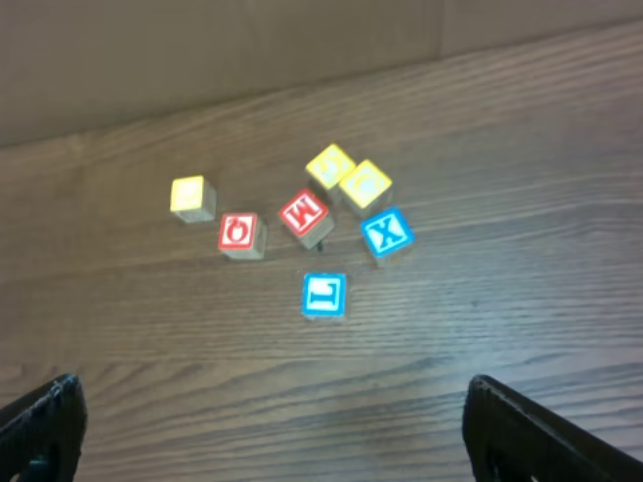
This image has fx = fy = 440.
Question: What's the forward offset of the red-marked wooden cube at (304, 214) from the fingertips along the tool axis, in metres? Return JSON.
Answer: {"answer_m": 0.242}

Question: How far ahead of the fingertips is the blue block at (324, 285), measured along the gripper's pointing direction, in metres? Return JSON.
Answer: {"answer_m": 0.200}

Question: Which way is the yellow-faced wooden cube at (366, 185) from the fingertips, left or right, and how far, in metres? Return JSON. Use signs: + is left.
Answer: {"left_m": -0.070}

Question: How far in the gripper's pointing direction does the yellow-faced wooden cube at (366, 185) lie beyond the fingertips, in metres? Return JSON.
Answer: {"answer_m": 0.244}

